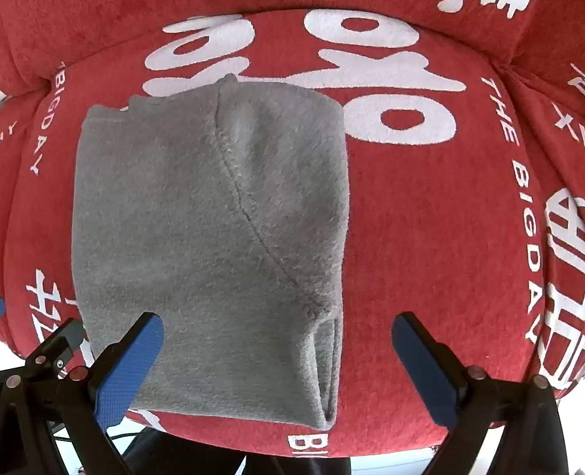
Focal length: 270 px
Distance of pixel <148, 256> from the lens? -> approximately 6.5 inches
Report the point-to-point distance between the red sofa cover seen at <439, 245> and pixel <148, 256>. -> approximately 8.9 inches
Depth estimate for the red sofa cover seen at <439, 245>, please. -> approximately 8.2 inches
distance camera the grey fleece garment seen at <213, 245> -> approximately 6.5 inches
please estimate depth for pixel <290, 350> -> approximately 6.0 inches
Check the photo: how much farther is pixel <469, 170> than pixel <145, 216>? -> approximately 2.0 inches
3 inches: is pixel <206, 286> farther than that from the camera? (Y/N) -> Y
